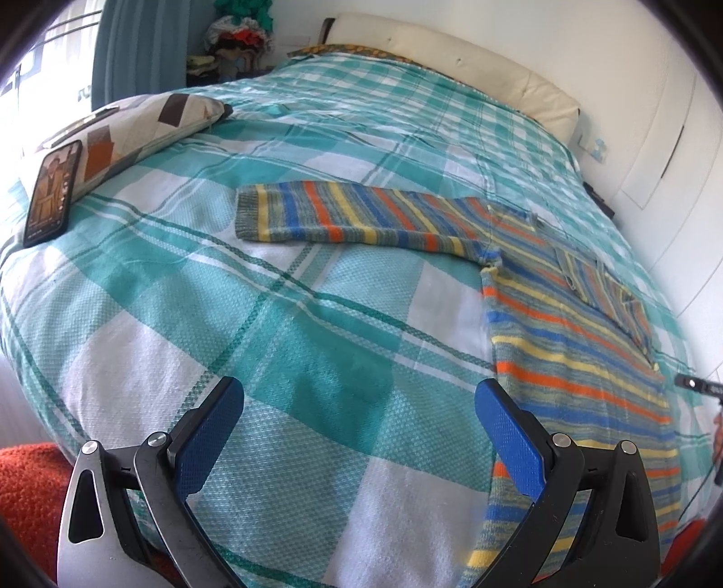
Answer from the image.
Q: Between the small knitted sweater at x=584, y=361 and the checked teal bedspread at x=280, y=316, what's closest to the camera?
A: Should be the checked teal bedspread.
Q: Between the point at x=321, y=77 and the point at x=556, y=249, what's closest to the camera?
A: Should be the point at x=556, y=249.
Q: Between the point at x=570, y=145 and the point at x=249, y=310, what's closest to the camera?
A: Should be the point at x=249, y=310.
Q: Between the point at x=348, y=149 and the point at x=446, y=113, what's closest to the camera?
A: Should be the point at x=348, y=149.
